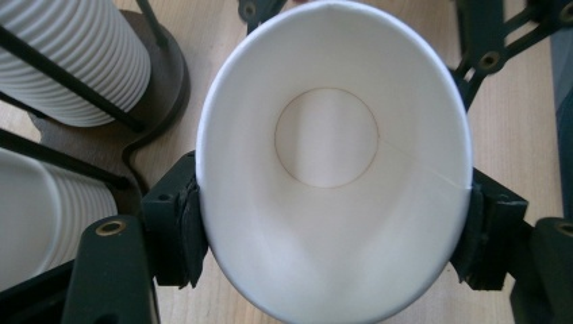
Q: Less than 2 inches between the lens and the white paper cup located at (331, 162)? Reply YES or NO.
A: NO
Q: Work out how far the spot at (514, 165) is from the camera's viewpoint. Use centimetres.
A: approximately 19.9 centimetres
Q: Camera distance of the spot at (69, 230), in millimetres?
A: approximately 132 millimetres
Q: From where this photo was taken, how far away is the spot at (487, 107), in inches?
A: approximately 8.2 inches
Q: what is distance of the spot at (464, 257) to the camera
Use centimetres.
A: approximately 7.2 centimetres
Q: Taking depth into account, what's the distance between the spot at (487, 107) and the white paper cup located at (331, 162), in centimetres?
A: approximately 16.4 centimetres
